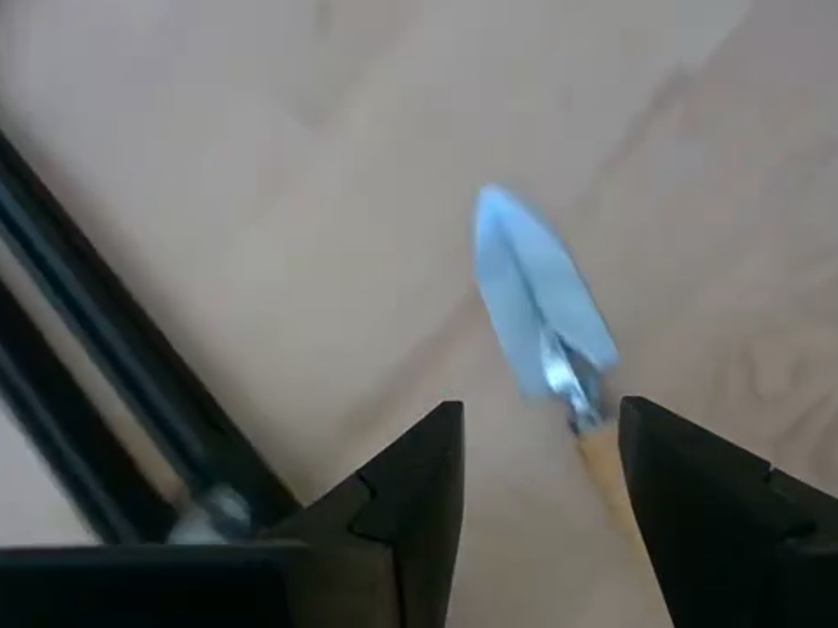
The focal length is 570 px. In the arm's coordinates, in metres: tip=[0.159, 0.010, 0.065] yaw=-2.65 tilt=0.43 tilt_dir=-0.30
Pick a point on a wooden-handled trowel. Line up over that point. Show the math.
Wooden-handled trowel: at (533, 304)
Spot straight below the gripper: (590, 366)
Offset right in the picture ~ -0.020 m
Offset up in the picture ~ 0.021 m
Picture right, in the arm's axes = (cos(yaw), sin(yaw)) = (cos(-2.65), sin(-2.65)) = (-0.882, -0.472)
Picture up, in the arm's axes = (-sin(yaw), cos(yaw)) = (0.472, -0.882)
Move = offset right * picture right + offset up * picture up = -0.020 * (-0.882, -0.472) + 0.021 * (0.472, -0.882) = (0.028, -0.009) m
Goal = tip + move = (0.159, 0.010) + (0.028, -0.009) = (0.187, 0.001) m
Distance to move = sqrt(0.028**2 + (-0.009)**2) = 0.029 m
Already lined up (within 0.02 m)? 0.029 >= 0.02, so no
